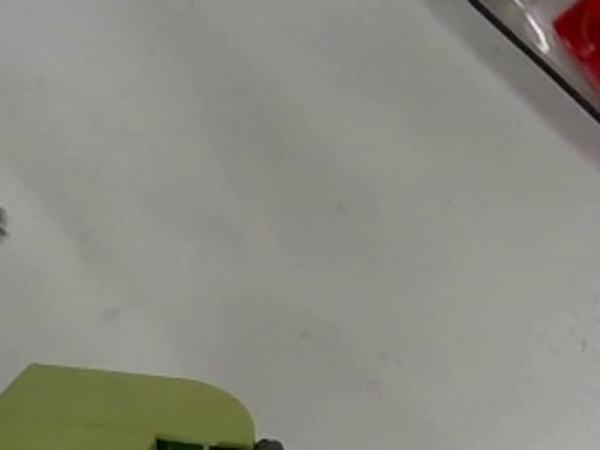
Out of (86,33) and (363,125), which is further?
(86,33)

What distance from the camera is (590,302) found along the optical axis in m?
0.260

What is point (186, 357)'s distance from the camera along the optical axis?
0.323m

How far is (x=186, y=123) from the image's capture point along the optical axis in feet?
1.054

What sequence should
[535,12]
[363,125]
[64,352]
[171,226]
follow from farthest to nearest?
[64,352] → [171,226] → [363,125] → [535,12]

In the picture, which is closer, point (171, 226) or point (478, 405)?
point (478, 405)

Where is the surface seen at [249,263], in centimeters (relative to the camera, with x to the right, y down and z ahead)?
(-1.8, 1.4, 31.1)

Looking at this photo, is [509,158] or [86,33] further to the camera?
[86,33]

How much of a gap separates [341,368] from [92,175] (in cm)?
12.5

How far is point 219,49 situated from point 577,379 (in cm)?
16.5

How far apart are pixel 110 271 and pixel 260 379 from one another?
7.6 centimetres

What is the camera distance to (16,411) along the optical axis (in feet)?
0.469

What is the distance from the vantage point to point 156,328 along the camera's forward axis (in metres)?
0.329

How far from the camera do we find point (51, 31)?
0.348 metres

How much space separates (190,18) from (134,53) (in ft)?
0.089

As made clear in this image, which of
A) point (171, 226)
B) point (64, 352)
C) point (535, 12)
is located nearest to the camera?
point (535, 12)

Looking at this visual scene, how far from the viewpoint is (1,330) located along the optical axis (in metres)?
0.365

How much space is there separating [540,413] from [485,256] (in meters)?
0.052

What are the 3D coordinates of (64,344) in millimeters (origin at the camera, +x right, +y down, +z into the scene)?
(-97, 49, 349)

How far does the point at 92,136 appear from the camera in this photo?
34.0 centimetres

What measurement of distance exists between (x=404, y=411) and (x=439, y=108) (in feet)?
0.325

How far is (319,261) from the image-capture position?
0.298 m

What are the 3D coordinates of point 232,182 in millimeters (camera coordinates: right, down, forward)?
(-24, -14, 313)
